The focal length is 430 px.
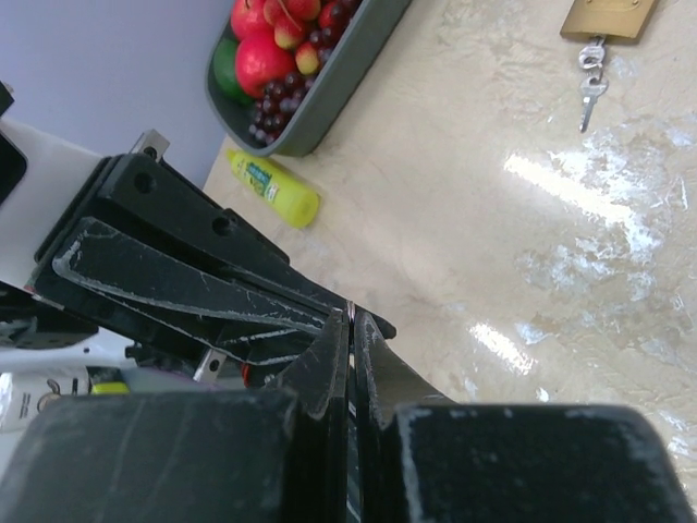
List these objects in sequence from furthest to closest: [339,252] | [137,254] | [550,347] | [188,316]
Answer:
[339,252] > [550,347] > [188,316] > [137,254]

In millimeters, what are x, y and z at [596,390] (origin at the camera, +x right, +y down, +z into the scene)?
(170, 87, 302)

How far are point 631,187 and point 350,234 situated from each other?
268 mm

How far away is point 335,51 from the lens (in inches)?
16.99

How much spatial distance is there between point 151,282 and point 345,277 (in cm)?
32.2

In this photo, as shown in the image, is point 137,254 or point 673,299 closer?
point 137,254

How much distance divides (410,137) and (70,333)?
33.9cm

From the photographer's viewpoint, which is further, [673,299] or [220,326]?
[673,299]

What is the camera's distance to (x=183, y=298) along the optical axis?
0.522ft

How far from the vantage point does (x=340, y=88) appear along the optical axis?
0.472 m

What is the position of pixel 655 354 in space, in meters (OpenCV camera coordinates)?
(0.199, 0.058, 0.283)

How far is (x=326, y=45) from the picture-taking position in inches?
19.25

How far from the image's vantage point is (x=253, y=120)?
532mm

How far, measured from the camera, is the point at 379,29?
451 millimetres

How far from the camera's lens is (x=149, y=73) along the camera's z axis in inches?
23.30

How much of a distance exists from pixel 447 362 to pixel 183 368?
23.9cm

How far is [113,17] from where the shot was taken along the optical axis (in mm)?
536

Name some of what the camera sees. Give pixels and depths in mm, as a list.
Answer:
- yellow-green bottle (272, 187): 517 mm
- key (589, 93): 329 mm
